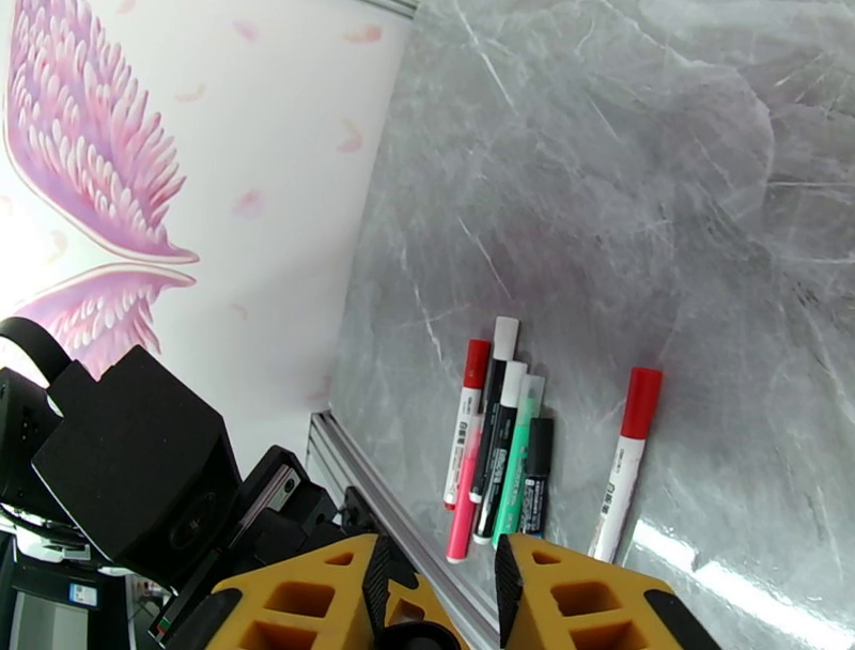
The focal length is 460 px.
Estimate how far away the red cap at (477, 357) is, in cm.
35.7
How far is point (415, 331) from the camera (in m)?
0.470
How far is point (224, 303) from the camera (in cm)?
63.7
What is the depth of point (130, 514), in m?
0.063
